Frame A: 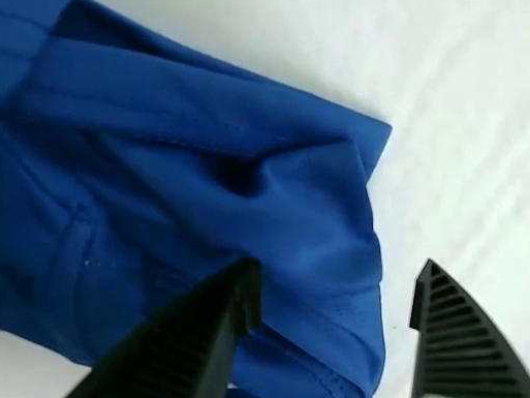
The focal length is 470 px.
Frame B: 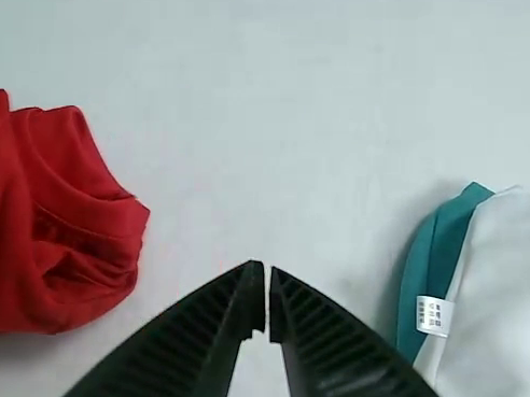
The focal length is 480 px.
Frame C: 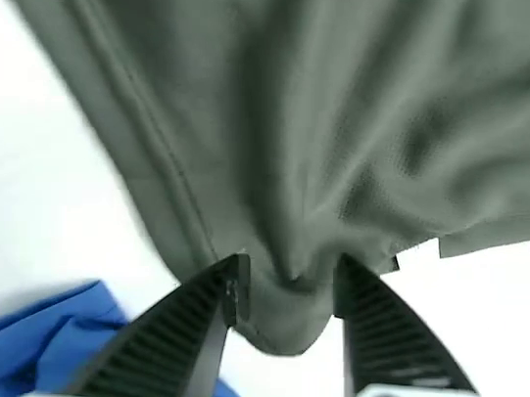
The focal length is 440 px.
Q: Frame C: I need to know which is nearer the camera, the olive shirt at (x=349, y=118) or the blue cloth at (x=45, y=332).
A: The olive shirt.
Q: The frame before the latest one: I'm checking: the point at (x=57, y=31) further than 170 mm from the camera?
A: Yes.
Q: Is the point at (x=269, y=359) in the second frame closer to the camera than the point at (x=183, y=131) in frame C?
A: No.
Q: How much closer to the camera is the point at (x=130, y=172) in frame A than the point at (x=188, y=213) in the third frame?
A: 41 mm.
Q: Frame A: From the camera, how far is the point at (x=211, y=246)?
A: 122 mm.
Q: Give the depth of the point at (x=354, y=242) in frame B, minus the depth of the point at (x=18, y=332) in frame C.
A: 82 mm.
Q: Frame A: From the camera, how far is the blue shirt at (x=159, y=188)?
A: 113 mm.
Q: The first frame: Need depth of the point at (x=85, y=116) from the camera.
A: 106 mm.
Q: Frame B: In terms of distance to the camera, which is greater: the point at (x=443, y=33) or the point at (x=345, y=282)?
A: The point at (x=443, y=33).
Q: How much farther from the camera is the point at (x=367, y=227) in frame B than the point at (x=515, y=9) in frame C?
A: 116 mm.
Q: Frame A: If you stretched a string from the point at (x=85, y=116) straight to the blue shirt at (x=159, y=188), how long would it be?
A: 23 mm.
